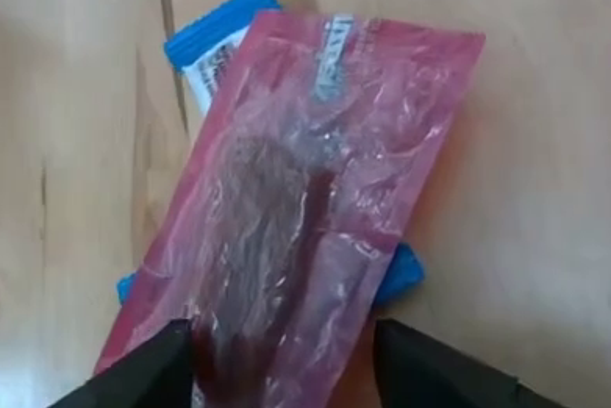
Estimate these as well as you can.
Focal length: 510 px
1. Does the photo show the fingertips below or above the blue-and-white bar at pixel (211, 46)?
below
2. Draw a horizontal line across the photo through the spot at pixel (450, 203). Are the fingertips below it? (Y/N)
Y
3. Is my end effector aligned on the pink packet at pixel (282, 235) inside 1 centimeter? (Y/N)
N
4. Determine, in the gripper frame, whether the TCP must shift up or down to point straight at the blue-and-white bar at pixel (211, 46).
up
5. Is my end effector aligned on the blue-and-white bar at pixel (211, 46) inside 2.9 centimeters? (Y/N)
N
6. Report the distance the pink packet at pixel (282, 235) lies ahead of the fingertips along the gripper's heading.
about 0.8 centimeters
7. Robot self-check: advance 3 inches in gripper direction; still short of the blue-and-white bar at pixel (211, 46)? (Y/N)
N
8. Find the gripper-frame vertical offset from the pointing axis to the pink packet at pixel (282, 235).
2.1 centimeters up
